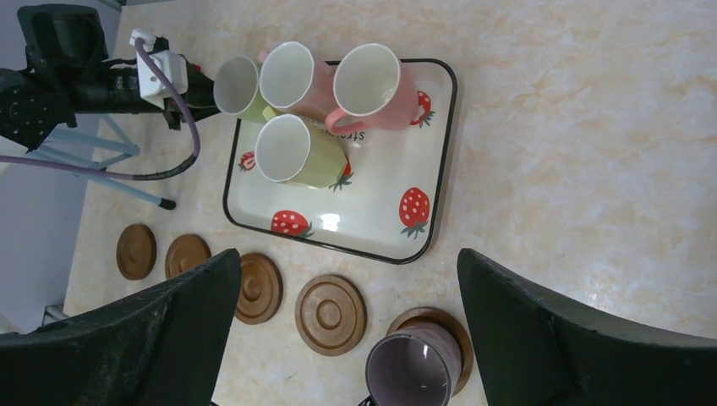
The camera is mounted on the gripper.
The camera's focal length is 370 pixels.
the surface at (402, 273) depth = 477mm.
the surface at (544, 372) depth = 81mm.
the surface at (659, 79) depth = 375mm.
